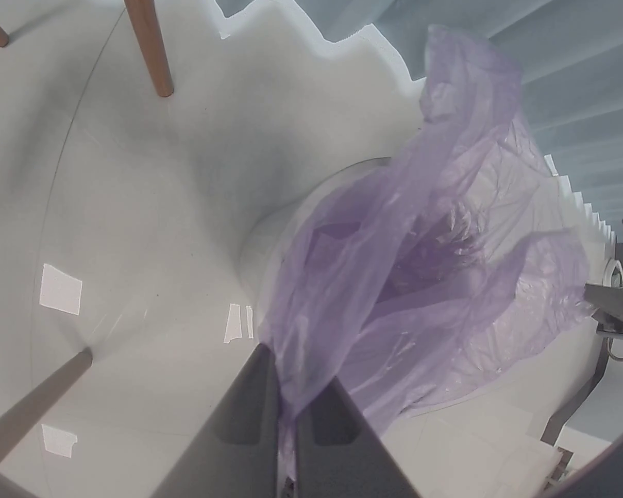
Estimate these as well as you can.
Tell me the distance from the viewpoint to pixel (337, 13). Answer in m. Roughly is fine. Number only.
0.32

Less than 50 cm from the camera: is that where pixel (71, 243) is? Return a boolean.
true

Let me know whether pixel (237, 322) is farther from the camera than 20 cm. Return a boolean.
true

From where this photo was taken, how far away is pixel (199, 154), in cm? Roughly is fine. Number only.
35

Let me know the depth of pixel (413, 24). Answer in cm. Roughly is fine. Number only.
36

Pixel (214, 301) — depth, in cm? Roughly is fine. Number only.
37

